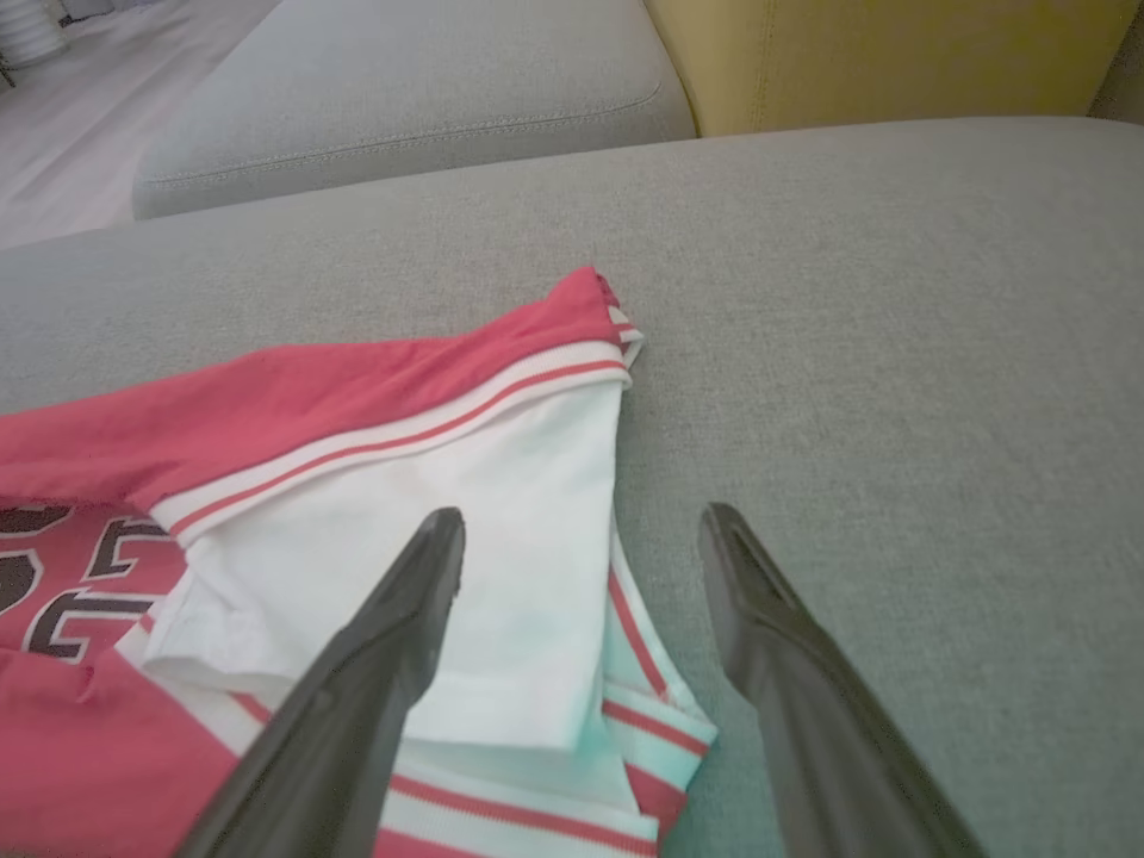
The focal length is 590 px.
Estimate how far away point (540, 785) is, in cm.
14.1
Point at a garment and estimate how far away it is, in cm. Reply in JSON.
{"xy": [112, 552], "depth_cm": 20.0}
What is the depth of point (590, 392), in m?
0.192
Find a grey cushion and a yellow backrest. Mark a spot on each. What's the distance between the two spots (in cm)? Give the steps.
Grey cushion: pixel (366, 91), depth ≈ 54.3 cm
Yellow backrest: pixel (790, 63), depth ≈ 43.9 cm
Difference across the image ≈ 36.3 cm
Depth difference = 54.3 - 43.9 = 10.4 cm
Total distance = √(difference across the image² + depth difference²) = √(36.3² + 10.4²) = 37.8 cm
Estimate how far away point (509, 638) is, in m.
0.156
